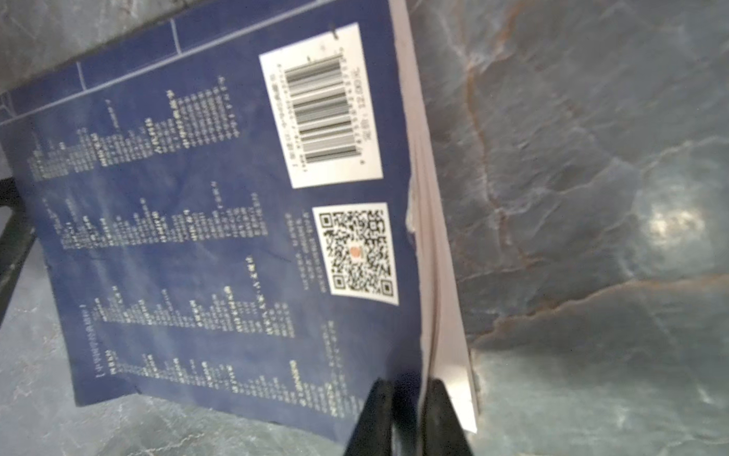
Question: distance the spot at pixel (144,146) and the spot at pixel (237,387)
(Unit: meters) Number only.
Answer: 0.09

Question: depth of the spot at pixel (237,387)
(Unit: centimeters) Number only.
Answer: 16

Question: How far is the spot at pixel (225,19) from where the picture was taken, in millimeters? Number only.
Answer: 99

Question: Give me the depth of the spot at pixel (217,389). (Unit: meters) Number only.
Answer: 0.16

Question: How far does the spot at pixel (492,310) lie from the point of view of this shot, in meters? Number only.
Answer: 0.10

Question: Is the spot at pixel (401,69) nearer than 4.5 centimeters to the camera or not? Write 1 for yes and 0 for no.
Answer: 0

